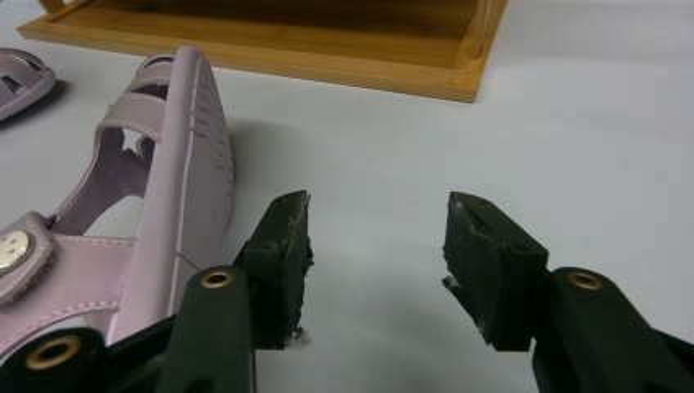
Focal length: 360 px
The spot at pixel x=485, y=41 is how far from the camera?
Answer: Somewhere near 0.242m.
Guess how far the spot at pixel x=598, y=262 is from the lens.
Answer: 0.143m.
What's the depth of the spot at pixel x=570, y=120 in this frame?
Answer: 0.197m, roughly.
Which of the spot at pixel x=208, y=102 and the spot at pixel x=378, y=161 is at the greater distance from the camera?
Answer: The spot at pixel x=378, y=161.
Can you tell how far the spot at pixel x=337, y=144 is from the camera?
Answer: It's about 0.207m away.
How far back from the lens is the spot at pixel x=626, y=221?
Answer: I'd say 0.153m.
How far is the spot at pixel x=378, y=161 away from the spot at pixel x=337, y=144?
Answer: Close to 0.028m.
